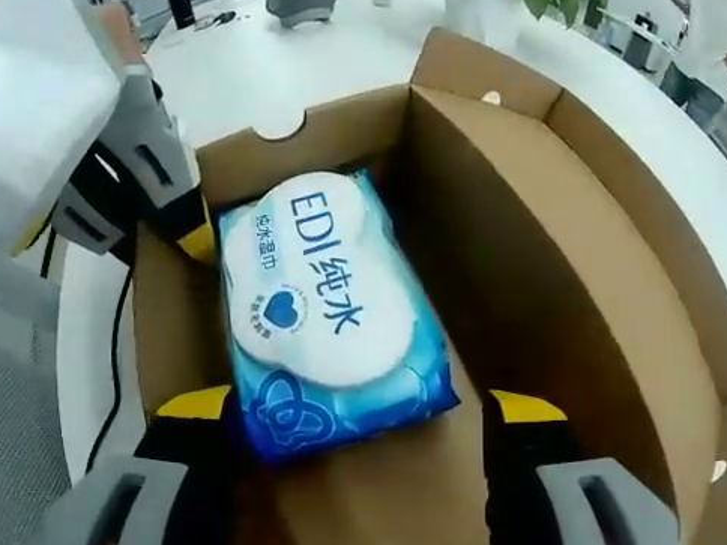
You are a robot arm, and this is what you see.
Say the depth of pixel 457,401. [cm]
Roughly 12.6 cm.
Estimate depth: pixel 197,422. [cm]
Roughly 7.4 cm.
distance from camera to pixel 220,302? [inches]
Roughly 7.0 in.
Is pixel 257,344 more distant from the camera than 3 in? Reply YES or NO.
YES.
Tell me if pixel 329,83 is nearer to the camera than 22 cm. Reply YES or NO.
NO.
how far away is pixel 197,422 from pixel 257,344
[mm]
Roughly 44 mm.
